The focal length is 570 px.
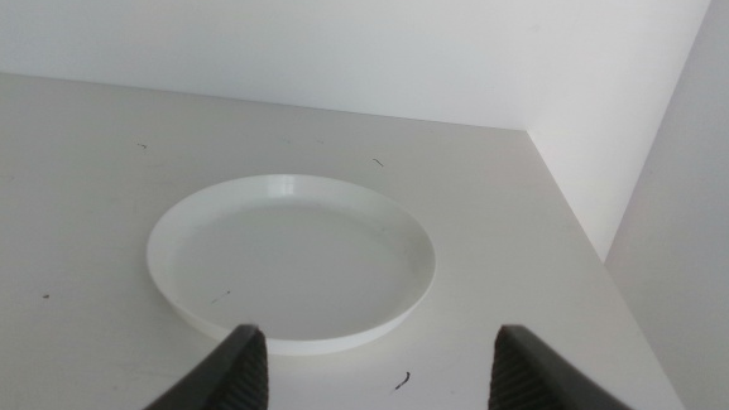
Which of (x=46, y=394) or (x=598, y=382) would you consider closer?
(x=46, y=394)

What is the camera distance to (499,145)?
606 mm

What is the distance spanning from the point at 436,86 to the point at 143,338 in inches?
16.47

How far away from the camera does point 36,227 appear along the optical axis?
389 mm

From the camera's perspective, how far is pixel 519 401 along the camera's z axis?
101 millimetres

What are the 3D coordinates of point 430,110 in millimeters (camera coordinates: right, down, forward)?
(73, -105, 637)

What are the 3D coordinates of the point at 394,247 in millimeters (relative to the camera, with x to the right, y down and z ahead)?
(22, 31, 412)

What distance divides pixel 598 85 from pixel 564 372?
58.7 centimetres

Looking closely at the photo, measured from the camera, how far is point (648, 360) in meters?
0.346

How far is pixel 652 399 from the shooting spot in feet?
1.049

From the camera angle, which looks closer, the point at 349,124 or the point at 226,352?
the point at 226,352

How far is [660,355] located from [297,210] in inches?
16.79

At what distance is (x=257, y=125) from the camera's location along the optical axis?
0.580 metres

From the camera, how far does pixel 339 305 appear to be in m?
0.353

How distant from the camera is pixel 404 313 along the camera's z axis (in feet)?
1.090

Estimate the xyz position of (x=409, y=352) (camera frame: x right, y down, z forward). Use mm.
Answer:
(26, 85, 329)

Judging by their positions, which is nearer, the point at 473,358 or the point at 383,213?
the point at 473,358

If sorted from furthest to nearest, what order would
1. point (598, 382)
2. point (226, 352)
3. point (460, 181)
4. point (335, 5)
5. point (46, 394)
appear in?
point (335, 5) → point (460, 181) → point (598, 382) → point (46, 394) → point (226, 352)

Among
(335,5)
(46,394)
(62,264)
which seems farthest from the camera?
(335,5)

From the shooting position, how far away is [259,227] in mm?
417

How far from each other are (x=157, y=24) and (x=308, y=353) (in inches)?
16.97

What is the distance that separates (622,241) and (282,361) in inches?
20.83

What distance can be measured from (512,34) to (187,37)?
336 mm
